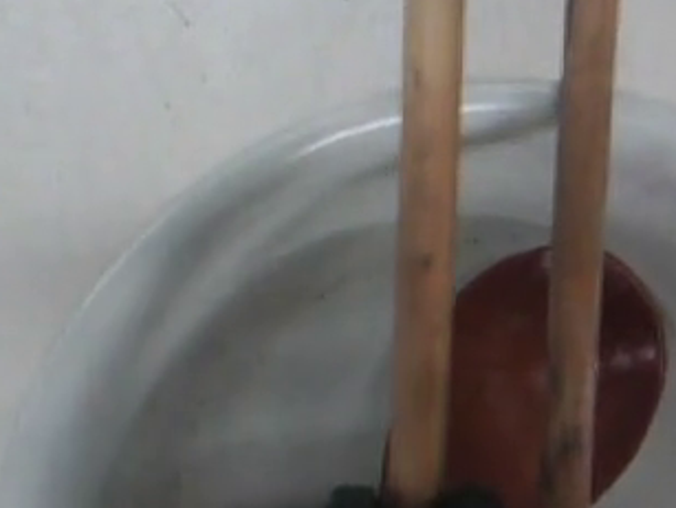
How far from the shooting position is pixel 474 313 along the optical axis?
0.558 ft

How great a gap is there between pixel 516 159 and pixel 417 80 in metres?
0.033

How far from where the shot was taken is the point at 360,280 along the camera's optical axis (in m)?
0.181

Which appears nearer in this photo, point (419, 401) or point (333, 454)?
point (419, 401)

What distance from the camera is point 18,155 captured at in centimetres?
18.4

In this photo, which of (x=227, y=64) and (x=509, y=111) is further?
(x=227, y=64)

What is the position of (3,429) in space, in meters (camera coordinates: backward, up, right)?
(-0.189, -0.030, -0.058)

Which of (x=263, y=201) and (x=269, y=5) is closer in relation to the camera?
(x=263, y=201)

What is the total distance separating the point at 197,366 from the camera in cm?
17.1

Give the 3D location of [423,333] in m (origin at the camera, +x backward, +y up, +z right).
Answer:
(-0.120, -0.009, 0.010)

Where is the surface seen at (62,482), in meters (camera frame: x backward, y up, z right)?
(-0.143, -0.030, -0.036)

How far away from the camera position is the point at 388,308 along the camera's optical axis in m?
0.184

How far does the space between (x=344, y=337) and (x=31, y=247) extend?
55mm

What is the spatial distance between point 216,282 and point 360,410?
4.3 centimetres

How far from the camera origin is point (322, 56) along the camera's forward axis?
0.606ft

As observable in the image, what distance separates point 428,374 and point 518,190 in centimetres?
5.3

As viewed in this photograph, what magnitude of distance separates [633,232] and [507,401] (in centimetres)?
3.2

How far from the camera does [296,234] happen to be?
0.162 m

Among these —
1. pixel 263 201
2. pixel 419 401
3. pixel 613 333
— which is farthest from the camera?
pixel 613 333

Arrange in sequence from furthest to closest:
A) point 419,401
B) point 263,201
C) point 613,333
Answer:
point 613,333 > point 263,201 > point 419,401

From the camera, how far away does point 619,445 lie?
0.171m

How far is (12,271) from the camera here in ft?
0.611
